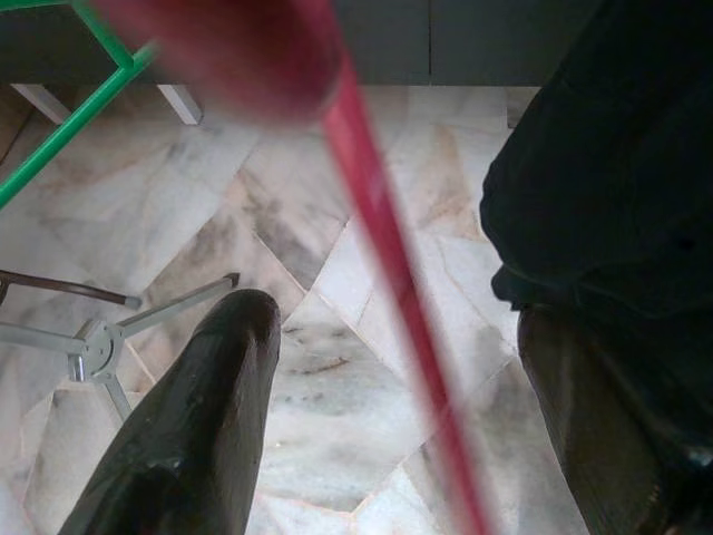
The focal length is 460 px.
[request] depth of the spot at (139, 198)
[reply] Around 1045 mm.
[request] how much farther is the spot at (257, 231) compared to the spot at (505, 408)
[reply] Around 211 mm.
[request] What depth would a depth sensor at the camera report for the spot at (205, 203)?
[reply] Around 1011 mm.
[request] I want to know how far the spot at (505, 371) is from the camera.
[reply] Around 772 mm.
